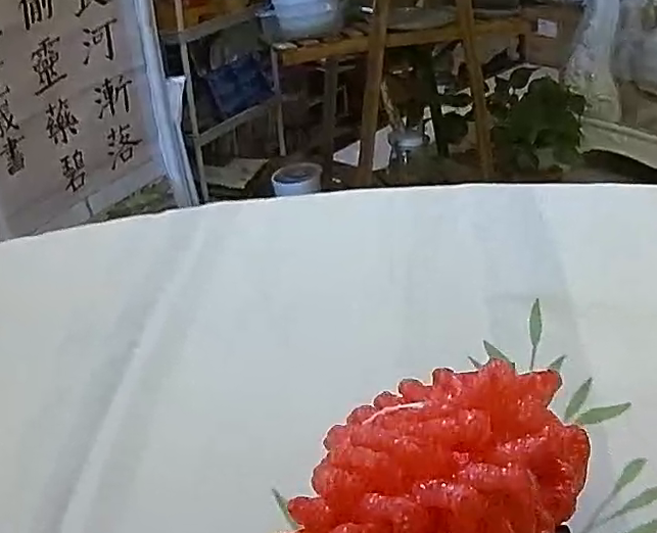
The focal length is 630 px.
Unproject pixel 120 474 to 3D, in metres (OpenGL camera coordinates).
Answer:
(-0.065, -0.059, -0.174)

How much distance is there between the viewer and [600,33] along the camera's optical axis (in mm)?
1407

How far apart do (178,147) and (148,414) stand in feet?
3.244

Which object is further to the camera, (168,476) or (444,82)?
(444,82)

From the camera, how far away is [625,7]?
134.1 centimetres

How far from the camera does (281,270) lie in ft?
0.826

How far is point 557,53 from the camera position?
173.2 cm

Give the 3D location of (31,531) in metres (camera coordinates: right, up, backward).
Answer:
(-0.092, -0.072, -0.160)

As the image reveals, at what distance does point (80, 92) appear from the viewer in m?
0.939

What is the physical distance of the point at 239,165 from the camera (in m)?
1.473

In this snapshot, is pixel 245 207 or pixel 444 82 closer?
pixel 245 207

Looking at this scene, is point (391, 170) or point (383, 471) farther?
point (391, 170)

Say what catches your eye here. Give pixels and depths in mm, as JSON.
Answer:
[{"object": "bright red bumpy foam ball", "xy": [434, 531], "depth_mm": 87}, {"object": "bench", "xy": [87, 368], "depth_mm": 218}]

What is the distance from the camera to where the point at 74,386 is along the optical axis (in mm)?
211

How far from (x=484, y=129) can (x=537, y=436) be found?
1329mm

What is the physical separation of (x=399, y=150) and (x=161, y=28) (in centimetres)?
59.7

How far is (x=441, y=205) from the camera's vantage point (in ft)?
0.923

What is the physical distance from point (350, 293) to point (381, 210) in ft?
0.206
